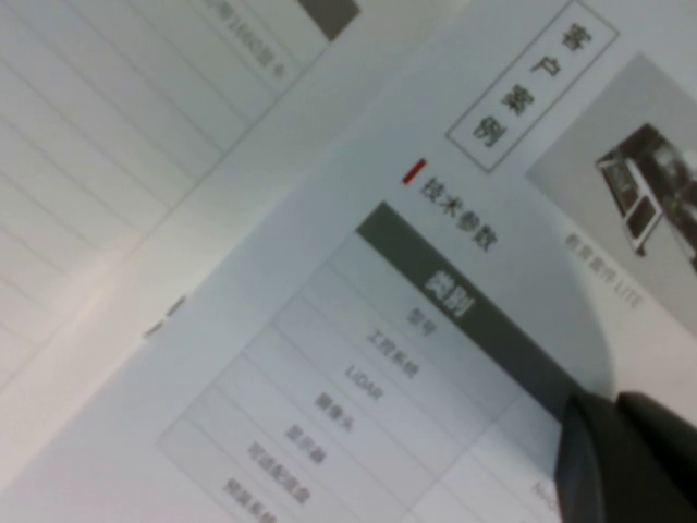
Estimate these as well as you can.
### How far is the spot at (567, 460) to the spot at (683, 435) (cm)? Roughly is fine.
2 centimeters

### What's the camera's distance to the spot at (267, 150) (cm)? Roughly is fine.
13 centimeters

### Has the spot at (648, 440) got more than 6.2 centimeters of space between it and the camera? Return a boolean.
true

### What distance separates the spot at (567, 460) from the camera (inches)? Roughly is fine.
4 inches

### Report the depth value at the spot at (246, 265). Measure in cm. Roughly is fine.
13 centimeters

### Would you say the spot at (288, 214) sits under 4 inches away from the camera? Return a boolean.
false

